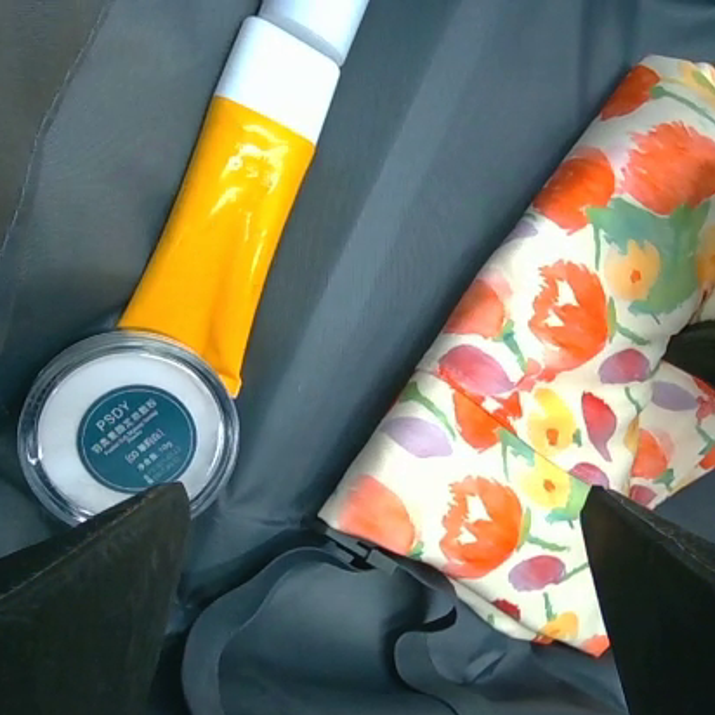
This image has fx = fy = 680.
Q1. If the gripper closed right now aiming at the round jar at [127, 427], on which side of the round jar at [127, 427], from the camera's view, would the gripper close, left or right?
A1. Right.

Q2. If this image loads line by line from the bottom up, which of the tube at [224, 224] or the round jar at [127, 427] appears on screen first?
A2. The round jar.

Q3. Of two statements, 'the cloth at [580, 384] is left of the centre' and 'the cloth at [580, 384] is right of the centre', which is true, the first or the second?
A3. The second.

